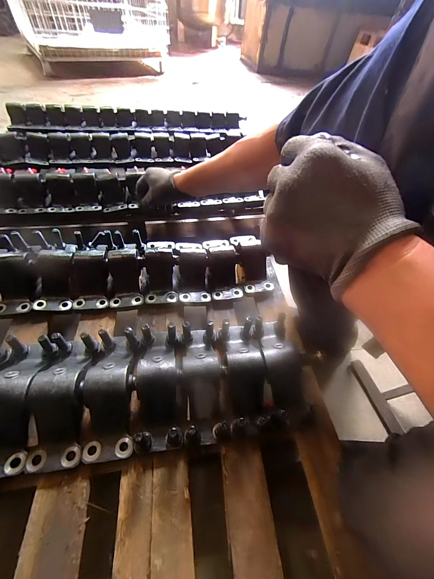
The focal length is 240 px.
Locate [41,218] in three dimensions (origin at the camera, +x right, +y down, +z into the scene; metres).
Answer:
(-0.567, -0.230, 0.781)

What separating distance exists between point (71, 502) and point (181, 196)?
566 millimetres

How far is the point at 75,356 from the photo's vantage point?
496 mm

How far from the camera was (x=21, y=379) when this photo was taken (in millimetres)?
409

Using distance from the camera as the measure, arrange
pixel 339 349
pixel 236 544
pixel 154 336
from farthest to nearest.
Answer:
pixel 339 349
pixel 154 336
pixel 236 544

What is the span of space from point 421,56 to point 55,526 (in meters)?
0.680

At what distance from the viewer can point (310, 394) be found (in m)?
0.508

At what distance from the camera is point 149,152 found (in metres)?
1.176

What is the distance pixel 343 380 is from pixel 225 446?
15.44 inches

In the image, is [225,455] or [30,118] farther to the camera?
[30,118]

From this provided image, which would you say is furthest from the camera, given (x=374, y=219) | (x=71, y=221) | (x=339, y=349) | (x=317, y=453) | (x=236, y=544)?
(x=71, y=221)

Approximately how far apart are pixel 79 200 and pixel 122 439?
2.676ft

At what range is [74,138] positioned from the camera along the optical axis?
1028 mm

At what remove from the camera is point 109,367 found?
1.412 ft

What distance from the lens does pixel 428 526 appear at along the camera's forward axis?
0.359m

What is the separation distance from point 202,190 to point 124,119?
119.3 centimetres

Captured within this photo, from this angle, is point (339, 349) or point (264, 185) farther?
point (339, 349)

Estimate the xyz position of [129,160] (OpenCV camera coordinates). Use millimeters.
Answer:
(-380, -562, 1055)

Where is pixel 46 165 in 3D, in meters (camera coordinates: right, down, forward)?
(-0.690, -0.501, 0.978)

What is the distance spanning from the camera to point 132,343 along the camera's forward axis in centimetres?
50.7

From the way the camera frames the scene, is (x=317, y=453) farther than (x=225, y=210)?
No

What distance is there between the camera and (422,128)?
0.626 feet
